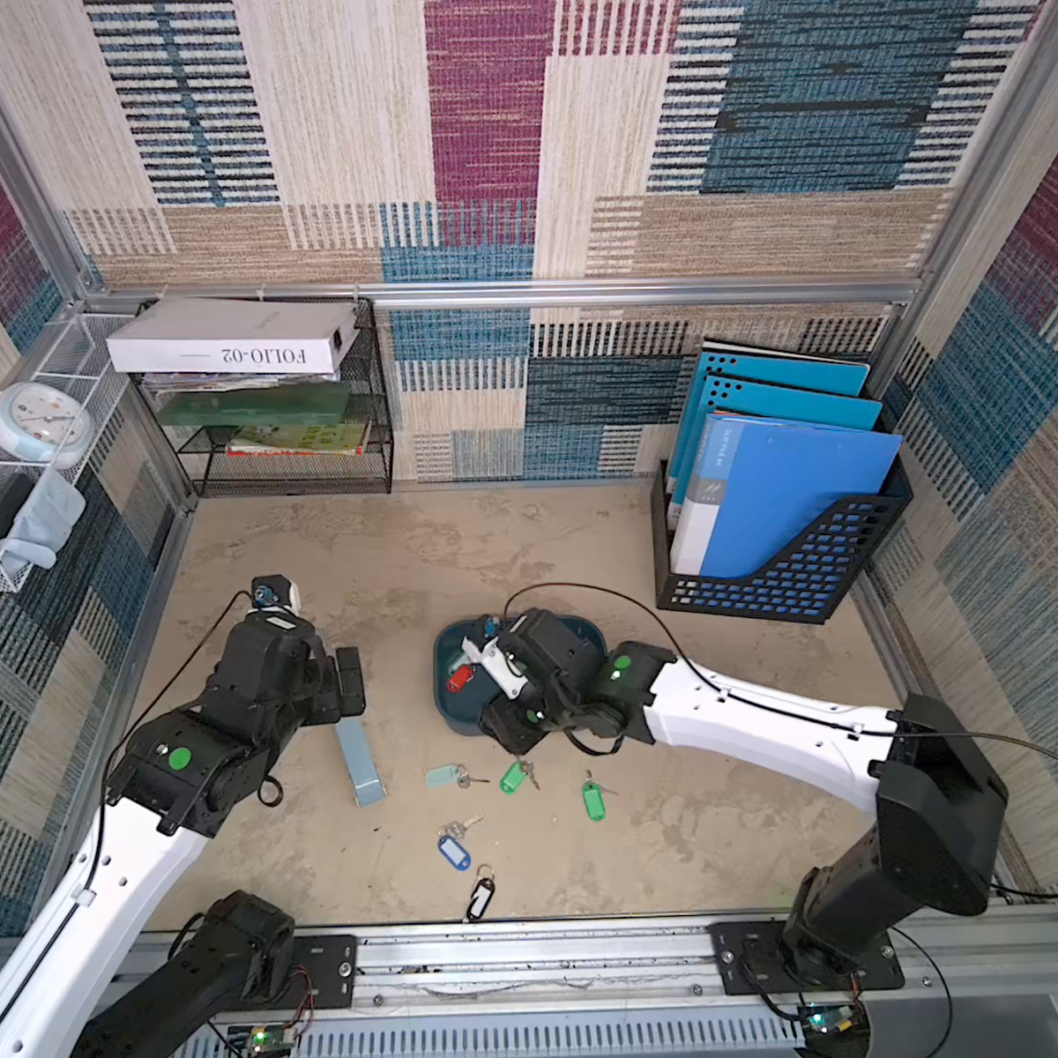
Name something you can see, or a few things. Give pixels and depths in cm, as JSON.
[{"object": "round white clock", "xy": [40, 421], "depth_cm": 76.3}, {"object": "green book on shelf", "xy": [310, 402], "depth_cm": 102.6}, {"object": "white folio box", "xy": [257, 333], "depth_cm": 83.2}, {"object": "black wire shelf rack", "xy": [233, 434], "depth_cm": 104.3}, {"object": "aluminium front rail", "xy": [980, 984], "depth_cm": 73.5}, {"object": "colourful magazine on shelf", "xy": [306, 437], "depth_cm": 102.2}]
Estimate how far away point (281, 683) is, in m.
0.53
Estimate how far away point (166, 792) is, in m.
0.45
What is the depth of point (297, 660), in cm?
53.2
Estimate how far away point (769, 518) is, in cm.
94.3
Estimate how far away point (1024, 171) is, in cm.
80.3
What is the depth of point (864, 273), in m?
0.96
